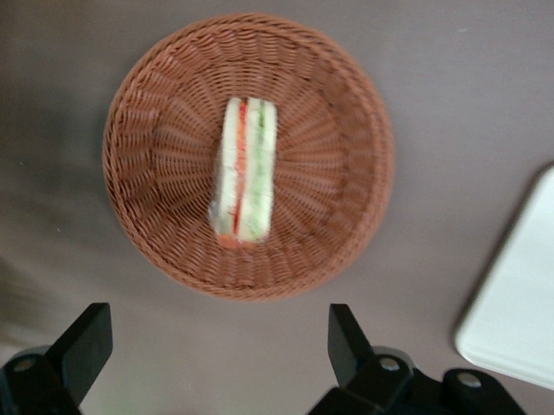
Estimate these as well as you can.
Q: Relative to the basket near (153, 147), where is the sandwich near (245, 171) along the camera's left/right, up/down and forward/back axes? (in inches) Positive means right and up and forward. Return JSON.
A: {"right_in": 4.2, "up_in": -1.2, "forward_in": -3.3}
Q: Looking at this image, is the basket near (153, 147) too wide for a gripper whose fingers open to 6.1 inches? Return JSON.
A: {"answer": true}
Q: Given the location of the basket near (153, 147), what camera-frame translation (left/right, up/down, forward/back) would bring the tray near (516, 311) to it? (in inches) Use signs: + is right and up and forward. Return JSON.
A: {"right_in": -16.8, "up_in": 7.6, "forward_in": -0.5}
